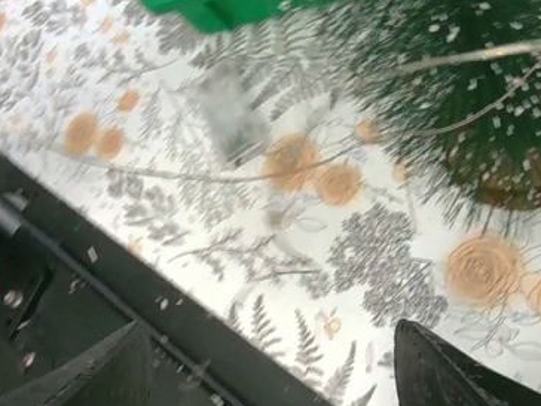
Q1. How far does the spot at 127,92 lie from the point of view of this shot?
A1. Its depth is about 50.2 centimeters.

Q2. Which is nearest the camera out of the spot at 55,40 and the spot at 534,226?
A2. The spot at 534,226 is closest.

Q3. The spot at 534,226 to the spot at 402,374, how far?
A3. They're about 20.5 centimeters apart.

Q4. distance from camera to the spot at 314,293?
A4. About 35.8 centimeters.

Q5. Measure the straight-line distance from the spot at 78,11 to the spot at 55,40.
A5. roughly 3.5 centimeters

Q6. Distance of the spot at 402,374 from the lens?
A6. Roughly 13.8 centimeters from the viewpoint.

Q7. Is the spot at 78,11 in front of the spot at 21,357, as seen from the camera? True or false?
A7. False.

